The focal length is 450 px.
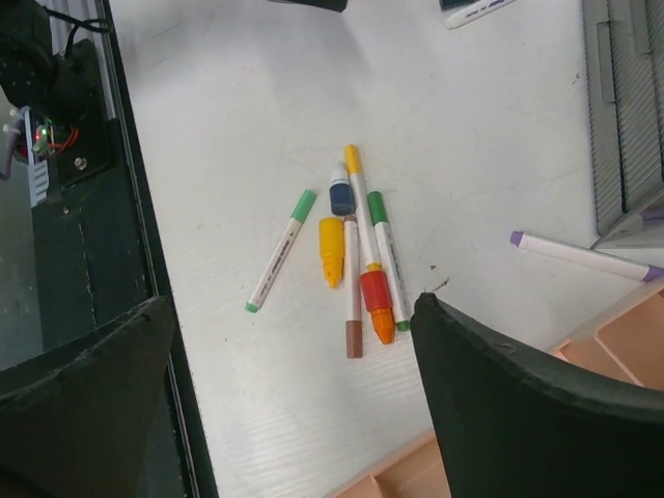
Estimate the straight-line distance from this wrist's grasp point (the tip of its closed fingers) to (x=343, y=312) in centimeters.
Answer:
24.3

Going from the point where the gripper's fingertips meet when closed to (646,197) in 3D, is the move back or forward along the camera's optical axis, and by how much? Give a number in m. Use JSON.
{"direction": "forward", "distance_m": 0.130}

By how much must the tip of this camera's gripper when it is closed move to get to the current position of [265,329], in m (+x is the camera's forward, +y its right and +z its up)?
(0.248, -0.047, -0.053)

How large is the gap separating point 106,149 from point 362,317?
34.7 centimetres

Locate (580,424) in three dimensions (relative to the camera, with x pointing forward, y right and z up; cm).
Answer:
(6.5, 3.4, -2.5)

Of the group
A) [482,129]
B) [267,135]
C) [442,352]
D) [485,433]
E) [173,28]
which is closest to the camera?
[485,433]

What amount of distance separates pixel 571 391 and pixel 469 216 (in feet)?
1.089

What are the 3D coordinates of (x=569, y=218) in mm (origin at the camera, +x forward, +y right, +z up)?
(376, 190, 25)

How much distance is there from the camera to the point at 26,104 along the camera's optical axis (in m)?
0.449

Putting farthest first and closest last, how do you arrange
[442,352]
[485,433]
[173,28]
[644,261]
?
[173,28], [644,261], [442,352], [485,433]

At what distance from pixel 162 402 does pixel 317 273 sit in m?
0.184

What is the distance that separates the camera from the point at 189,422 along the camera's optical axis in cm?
38.7

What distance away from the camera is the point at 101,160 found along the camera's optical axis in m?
0.486

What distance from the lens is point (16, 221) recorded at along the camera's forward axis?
49.7cm

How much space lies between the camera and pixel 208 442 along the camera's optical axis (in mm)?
379

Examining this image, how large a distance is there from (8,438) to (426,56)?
0.460 m

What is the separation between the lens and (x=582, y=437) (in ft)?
0.211

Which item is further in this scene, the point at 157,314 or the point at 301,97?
the point at 301,97

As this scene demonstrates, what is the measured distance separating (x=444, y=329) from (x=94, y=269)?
0.435 m

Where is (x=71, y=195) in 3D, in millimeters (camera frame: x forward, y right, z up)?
(487, -298, 61)

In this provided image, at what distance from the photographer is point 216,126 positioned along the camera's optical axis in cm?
47.2

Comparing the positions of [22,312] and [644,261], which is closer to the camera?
[644,261]

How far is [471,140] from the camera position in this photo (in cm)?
41.0

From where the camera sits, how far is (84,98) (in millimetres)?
501

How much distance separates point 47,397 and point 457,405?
89mm

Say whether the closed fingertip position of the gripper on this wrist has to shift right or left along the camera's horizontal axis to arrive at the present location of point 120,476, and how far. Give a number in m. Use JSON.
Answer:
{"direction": "left", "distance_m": 0.036}

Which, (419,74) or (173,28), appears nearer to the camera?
(419,74)
